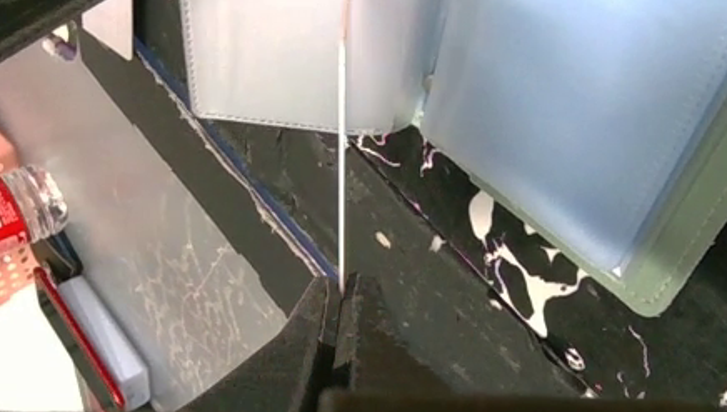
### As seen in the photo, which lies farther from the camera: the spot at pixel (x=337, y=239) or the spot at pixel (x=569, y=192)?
My answer is the spot at pixel (x=337, y=239).

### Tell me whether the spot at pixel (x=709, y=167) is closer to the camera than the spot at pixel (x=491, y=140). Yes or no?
yes

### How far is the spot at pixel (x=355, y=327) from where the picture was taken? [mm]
107 millimeters or so.

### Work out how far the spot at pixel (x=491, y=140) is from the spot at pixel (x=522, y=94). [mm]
I get 17 millimeters.

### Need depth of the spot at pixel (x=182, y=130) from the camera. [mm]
It's 346 millimeters away.

